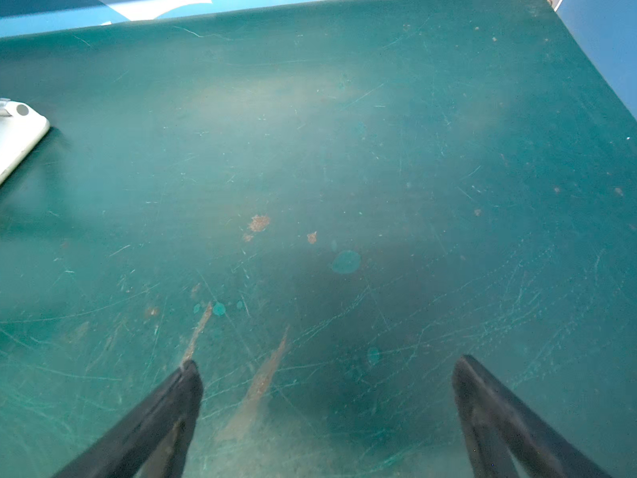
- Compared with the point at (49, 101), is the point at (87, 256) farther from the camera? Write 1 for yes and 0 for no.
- 0
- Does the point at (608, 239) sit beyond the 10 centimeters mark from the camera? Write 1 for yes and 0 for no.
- 1
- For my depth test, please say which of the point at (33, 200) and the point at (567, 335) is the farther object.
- The point at (33, 200)
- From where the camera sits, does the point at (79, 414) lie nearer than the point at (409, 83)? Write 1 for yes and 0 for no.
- 1
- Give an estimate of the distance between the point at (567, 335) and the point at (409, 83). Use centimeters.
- 21 centimeters
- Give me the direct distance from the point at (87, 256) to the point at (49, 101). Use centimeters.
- 20 centimeters
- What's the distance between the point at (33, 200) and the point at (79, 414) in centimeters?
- 17 centimeters
